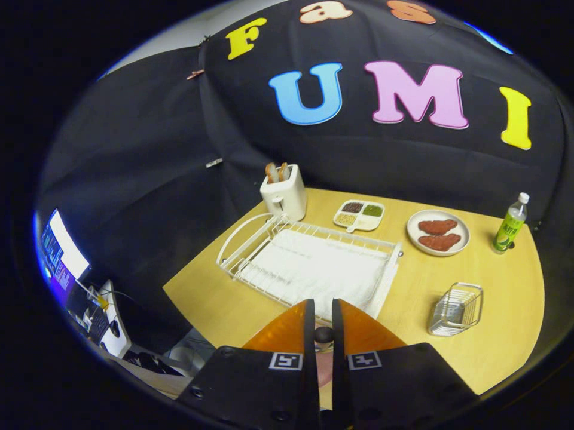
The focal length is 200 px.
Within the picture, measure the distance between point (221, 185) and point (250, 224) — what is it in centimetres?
47.3

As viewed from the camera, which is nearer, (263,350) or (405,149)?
(263,350)

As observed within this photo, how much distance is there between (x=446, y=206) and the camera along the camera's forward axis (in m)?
0.58

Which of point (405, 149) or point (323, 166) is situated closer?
point (405, 149)

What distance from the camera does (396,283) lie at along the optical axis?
36.8 centimetres

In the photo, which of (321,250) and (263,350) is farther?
(321,250)

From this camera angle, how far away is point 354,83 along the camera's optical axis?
50.9 centimetres

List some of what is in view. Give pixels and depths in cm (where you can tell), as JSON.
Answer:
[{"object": "small wire basket", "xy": [457, 309]}, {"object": "white wire dish rack", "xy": [308, 263]}, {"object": "white plate", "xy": [437, 232], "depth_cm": 43.3}]

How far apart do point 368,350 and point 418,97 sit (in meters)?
0.74

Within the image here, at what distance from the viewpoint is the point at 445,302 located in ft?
0.75

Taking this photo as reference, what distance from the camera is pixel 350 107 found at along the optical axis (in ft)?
1.92

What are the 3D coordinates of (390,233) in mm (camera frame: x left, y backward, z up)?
(-302, -516, -61)

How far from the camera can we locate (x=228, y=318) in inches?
15.94

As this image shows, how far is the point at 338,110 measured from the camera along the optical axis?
61.5 cm

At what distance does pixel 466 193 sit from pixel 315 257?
2.068 feet

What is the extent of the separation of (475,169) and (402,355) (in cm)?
76.3

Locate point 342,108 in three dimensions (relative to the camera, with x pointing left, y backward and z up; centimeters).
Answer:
(-18.2, -60.0, 45.5)

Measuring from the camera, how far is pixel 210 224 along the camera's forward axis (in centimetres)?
105.7
